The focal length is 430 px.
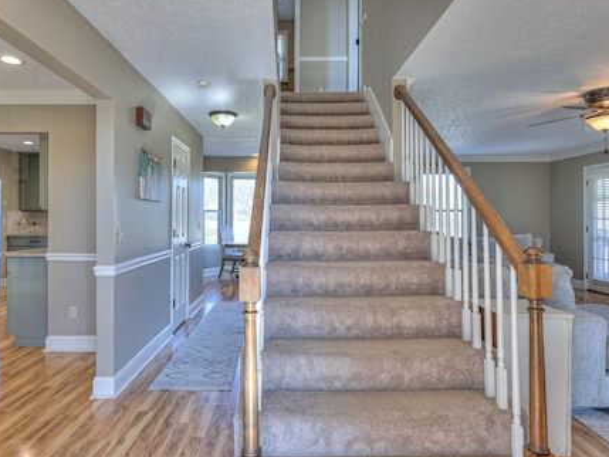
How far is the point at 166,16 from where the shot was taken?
241 cm

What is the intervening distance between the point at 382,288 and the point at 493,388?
81 centimetres

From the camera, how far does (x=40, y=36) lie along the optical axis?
200cm

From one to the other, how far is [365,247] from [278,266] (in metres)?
0.65

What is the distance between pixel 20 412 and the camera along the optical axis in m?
2.73

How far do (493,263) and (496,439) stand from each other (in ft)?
7.74

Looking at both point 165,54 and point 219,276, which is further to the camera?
point 219,276

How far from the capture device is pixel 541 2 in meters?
2.35

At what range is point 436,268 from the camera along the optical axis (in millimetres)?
2652

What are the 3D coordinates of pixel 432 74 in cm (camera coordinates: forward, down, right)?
(356, -126, 103)

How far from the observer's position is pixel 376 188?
3440 millimetres

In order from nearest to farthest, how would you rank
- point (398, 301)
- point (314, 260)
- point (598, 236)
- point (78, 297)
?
point (398, 301)
point (314, 260)
point (78, 297)
point (598, 236)

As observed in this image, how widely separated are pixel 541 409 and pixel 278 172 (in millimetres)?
2517

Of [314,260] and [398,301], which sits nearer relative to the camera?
[398,301]

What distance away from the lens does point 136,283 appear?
3527 mm

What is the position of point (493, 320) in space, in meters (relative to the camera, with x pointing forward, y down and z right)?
(2.25, 0.46, 0.95)

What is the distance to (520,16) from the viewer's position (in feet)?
8.25

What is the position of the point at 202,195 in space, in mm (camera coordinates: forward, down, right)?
(6123, -482, -1478)

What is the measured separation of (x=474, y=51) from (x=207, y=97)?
235 centimetres

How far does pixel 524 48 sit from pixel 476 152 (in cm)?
512

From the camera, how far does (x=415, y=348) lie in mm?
2155

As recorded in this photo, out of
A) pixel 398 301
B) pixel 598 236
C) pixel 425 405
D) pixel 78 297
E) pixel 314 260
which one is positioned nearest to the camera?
pixel 425 405
